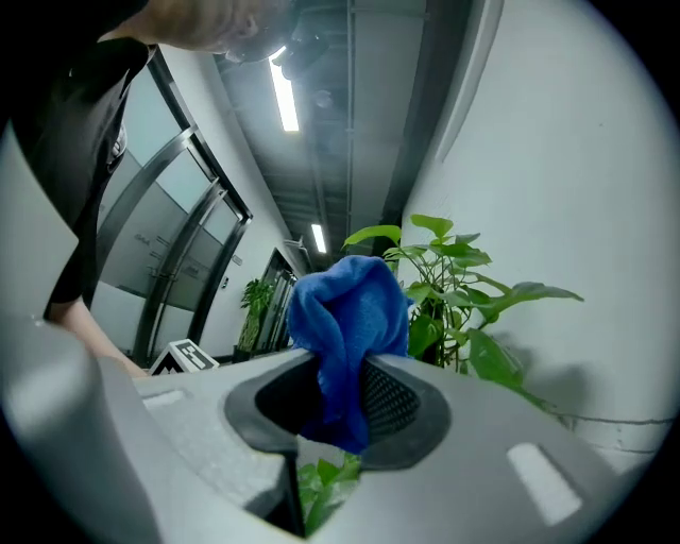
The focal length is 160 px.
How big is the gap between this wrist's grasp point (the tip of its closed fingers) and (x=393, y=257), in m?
0.413

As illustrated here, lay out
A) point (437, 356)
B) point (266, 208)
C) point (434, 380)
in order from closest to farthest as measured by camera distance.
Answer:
point (434, 380), point (437, 356), point (266, 208)

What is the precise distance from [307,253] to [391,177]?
3.244 metres

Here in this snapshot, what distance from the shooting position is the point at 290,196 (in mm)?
2960

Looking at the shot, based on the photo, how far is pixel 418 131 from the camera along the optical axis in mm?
1422

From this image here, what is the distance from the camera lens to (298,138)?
1.840 m

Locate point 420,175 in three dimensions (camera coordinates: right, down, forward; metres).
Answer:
(1.023, -1.259, 1.797)

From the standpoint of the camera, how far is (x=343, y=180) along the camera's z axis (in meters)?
2.403

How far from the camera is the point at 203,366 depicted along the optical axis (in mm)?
143

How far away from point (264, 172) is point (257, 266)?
1828mm

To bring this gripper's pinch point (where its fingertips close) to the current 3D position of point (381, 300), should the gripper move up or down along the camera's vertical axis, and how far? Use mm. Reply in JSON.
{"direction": "up", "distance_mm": 34}

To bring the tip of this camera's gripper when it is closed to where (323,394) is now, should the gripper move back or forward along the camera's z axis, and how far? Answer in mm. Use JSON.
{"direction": "back", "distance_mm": 20}

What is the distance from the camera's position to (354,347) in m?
0.094

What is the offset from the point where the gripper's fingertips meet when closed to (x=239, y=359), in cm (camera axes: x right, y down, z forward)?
(-190.3, 158.5, 237.6)

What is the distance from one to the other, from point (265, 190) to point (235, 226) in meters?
0.976

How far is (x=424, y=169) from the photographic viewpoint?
5.346ft

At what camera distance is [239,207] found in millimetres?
2310

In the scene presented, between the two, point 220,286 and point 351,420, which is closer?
point 351,420

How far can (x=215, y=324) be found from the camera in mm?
2147

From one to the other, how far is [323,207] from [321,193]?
0.358 metres

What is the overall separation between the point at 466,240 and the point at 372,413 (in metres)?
0.561

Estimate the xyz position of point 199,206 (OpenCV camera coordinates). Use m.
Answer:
(-1.859, -0.852, 1.597)

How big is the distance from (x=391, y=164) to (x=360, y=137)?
1.552 feet

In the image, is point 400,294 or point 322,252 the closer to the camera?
point 400,294

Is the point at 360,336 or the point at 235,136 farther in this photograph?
the point at 235,136

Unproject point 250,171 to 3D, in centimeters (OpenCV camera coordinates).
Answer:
(-156.4, -171.4, 225.9)

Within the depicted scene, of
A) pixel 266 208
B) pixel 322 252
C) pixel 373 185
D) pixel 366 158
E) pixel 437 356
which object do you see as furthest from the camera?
pixel 322 252
